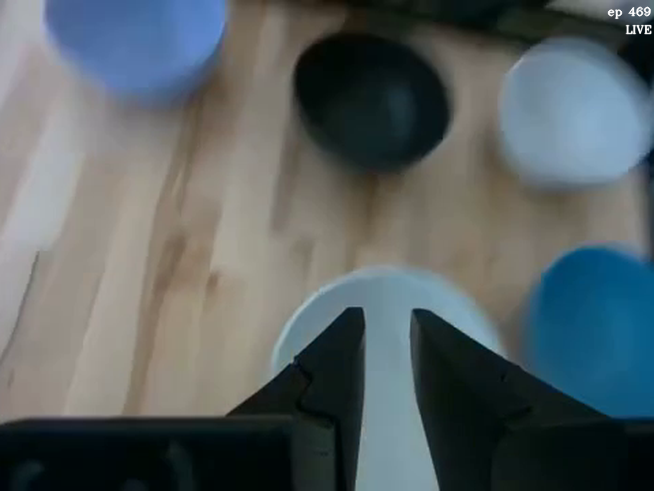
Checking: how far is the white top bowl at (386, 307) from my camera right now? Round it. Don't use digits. twelve inches
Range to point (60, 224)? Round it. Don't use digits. sixteen inches
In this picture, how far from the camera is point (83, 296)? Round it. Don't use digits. fifteen inches
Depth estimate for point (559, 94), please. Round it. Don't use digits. eighteen inches
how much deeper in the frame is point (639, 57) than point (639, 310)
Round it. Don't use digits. five inches
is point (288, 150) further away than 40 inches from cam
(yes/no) no
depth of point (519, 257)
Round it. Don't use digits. seventeen inches
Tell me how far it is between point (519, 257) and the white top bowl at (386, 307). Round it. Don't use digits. eight inches
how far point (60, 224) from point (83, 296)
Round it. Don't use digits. three inches
